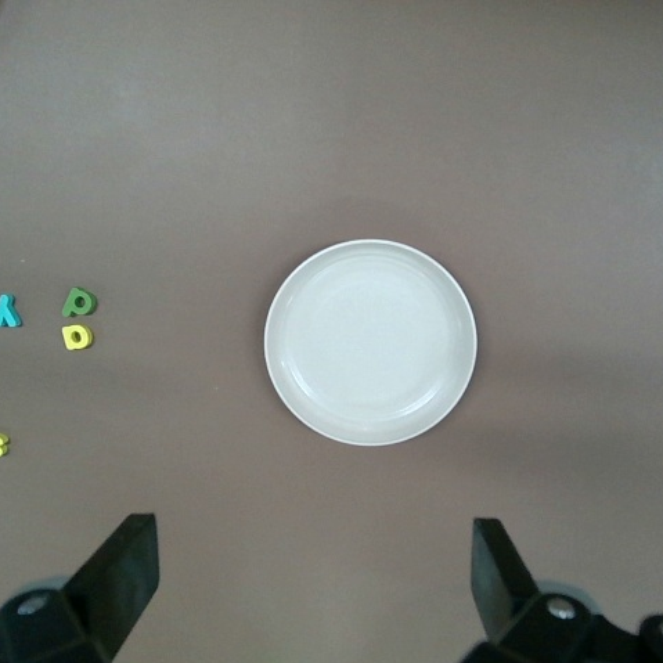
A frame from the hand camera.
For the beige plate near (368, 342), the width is 200 millimetres.
